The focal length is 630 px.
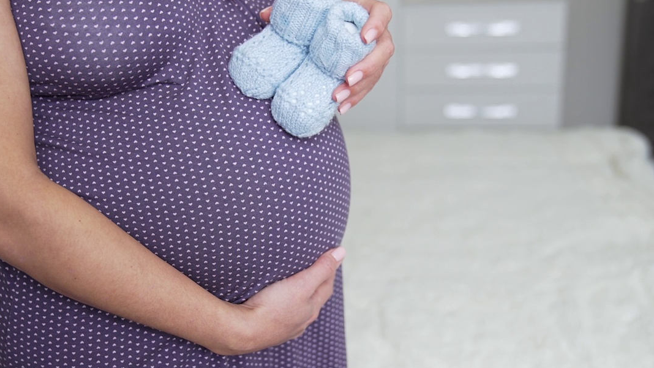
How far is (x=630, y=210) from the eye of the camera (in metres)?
1.37

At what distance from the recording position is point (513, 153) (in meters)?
1.79

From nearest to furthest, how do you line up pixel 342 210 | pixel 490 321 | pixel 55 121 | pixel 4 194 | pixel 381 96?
pixel 4 194, pixel 55 121, pixel 342 210, pixel 490 321, pixel 381 96

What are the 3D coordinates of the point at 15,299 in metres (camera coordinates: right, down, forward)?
(-0.29, 0.11, 0.58)

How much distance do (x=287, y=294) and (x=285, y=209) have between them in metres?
0.09

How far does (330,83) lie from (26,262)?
0.32 metres

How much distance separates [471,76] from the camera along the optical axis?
125 inches

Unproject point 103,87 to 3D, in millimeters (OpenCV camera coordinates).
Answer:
(-201, -87, 563)

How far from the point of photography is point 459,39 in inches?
123

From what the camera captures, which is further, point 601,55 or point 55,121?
point 601,55

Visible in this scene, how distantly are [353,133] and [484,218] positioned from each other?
2.47 feet

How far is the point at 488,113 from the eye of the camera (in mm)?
3194

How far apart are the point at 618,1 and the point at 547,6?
0.58 metres

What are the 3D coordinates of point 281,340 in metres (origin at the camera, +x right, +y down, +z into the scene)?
(-0.05, 0.17, 0.66)

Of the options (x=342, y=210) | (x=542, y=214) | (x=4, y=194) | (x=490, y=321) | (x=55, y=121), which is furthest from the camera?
(x=542, y=214)

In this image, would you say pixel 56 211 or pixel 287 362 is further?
pixel 287 362

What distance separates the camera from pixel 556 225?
1.33 meters

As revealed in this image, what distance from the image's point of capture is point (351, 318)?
3.45ft

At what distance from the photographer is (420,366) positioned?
0.92 metres

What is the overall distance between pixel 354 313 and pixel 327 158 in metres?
0.45

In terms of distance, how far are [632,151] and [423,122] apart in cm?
156

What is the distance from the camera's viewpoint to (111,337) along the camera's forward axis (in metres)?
0.60
